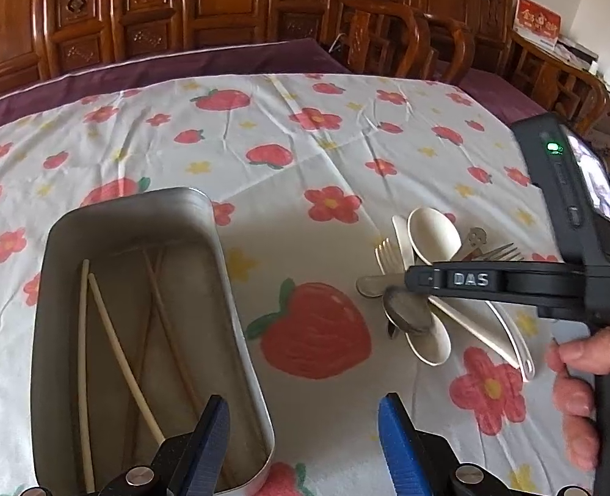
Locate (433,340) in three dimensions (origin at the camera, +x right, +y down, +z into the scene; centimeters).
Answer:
(9.4, 6.6, 25.8)

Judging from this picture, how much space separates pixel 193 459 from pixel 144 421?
149 mm

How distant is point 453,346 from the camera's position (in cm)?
26.0

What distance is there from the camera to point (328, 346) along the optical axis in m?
0.249

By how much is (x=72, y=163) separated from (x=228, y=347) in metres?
0.312

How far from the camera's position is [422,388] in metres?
0.234

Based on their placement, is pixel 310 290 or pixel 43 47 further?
pixel 43 47

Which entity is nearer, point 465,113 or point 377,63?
point 465,113

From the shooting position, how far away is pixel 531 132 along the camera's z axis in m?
0.161

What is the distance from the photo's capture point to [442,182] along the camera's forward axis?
1.368 feet

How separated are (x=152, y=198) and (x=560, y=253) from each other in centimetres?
26.2

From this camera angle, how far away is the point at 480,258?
1.080ft

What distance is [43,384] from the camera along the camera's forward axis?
0.523ft

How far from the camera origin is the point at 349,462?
0.637ft

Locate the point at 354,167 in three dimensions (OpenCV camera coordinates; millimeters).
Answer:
(54, -89, 407)

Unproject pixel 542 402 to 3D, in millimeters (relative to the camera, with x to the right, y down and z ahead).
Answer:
(187, 112, 232)

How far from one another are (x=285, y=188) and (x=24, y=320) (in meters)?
0.264

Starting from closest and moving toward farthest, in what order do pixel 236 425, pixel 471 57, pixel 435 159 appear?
pixel 236 425
pixel 435 159
pixel 471 57

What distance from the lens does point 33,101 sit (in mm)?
768

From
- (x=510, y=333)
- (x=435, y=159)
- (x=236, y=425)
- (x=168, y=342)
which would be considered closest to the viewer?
(x=236, y=425)

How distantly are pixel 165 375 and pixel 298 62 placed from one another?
958 millimetres

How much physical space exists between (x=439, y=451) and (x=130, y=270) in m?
0.262

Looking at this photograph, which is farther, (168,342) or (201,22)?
(201,22)
